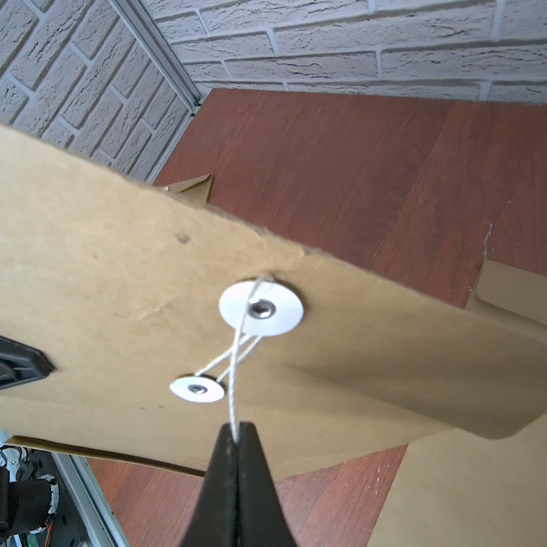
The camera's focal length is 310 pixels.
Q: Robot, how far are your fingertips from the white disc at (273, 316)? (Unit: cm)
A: I'd put it at 4.2 cm.
